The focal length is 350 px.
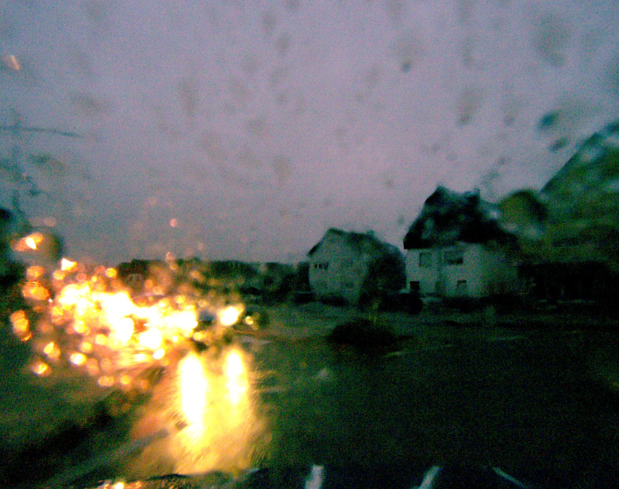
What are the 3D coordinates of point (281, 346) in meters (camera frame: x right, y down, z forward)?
(-0.83, 3.11, 10.37)

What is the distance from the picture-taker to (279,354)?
901 cm

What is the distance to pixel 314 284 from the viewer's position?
4993 centimetres

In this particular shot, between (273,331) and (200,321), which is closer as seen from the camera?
(200,321)

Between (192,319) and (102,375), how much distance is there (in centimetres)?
368

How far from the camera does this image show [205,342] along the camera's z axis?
10.5m

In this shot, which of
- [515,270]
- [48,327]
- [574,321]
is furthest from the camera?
[515,270]

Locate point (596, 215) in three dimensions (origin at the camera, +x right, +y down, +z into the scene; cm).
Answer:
(2085, -200, 2533)

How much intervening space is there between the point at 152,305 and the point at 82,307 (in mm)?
33781

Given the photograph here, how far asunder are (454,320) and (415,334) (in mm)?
4556

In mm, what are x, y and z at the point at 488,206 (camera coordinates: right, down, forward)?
(21143, -4336, 41444)

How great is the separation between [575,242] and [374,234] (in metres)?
27.6

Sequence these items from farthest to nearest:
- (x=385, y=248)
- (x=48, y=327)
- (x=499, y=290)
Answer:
(x=385, y=248)
(x=499, y=290)
(x=48, y=327)

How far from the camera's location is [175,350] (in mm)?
10514

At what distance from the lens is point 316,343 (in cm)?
988

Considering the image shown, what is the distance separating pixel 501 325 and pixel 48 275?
46.4m

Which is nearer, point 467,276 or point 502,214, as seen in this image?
point 467,276

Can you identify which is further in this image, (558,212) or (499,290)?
(499,290)

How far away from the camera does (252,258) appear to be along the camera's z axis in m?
34.5

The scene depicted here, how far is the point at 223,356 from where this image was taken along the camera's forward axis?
29.3 feet

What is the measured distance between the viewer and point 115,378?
6836 mm

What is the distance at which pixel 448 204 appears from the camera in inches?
1432

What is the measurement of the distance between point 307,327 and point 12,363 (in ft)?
32.3
